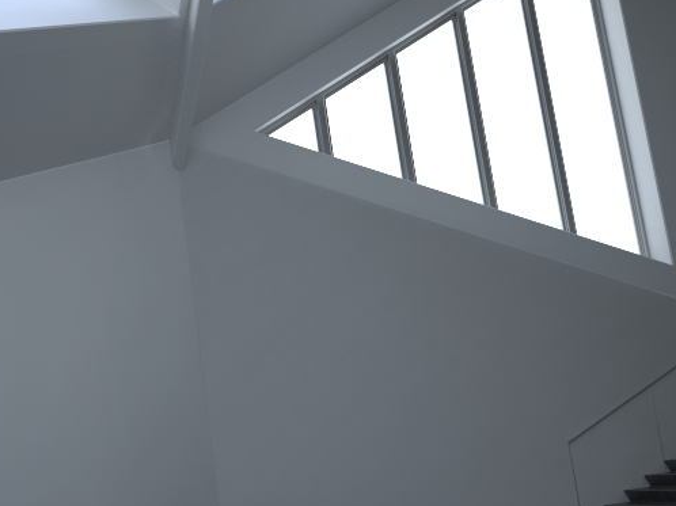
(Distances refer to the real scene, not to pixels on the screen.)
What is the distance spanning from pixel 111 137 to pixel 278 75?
3.30m

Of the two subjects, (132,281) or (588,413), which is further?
(588,413)

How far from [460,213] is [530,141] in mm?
2208

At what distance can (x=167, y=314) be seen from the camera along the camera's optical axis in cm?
1550

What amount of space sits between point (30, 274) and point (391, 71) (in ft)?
24.7

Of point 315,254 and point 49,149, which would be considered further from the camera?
point 315,254

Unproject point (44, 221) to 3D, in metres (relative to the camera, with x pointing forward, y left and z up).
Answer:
(13.57, 3.37, 0.36)

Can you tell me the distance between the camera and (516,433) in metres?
17.4

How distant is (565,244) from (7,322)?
9.04 m

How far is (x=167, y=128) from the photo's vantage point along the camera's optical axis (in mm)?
16187

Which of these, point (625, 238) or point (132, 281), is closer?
point (132, 281)

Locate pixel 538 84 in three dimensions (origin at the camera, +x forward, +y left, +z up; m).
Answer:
(19.57, -3.14, 2.67)

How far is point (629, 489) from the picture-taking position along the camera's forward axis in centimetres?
1790

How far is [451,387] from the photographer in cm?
1725

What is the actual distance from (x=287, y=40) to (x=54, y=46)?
4.86 meters

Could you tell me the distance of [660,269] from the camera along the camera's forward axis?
18.9 m

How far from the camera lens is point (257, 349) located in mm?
16317

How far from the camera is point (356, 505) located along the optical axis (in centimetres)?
1635

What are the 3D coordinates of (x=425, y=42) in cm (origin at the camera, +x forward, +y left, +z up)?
(1906, -135, 328)

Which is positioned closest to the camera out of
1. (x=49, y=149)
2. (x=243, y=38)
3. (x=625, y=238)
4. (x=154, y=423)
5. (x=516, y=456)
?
(x=49, y=149)

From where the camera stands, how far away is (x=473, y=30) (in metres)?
19.4

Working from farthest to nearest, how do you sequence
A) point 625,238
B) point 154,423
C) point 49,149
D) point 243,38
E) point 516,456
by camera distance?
point 625,238
point 516,456
point 243,38
point 154,423
point 49,149

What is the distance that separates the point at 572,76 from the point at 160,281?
8.12m
